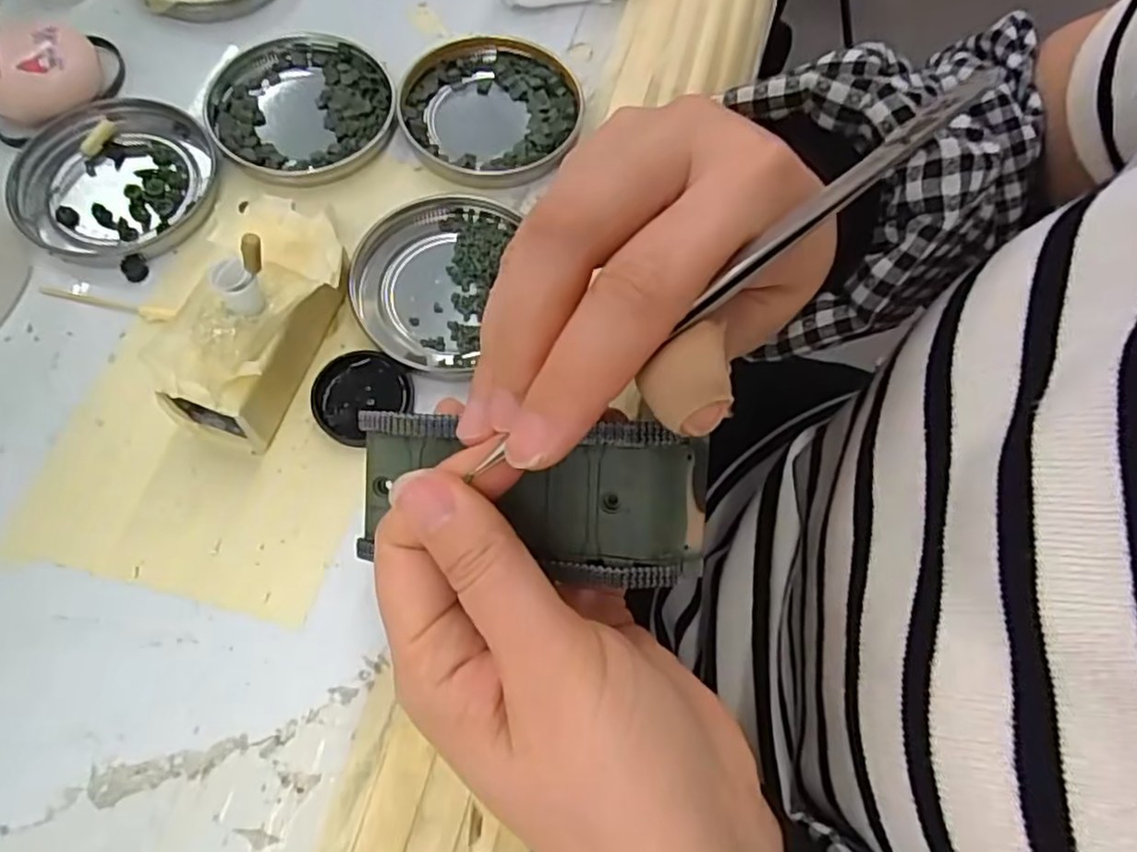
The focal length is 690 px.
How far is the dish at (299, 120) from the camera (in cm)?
30.3
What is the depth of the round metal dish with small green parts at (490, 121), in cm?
30.5
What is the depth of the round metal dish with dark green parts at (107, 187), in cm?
28.5
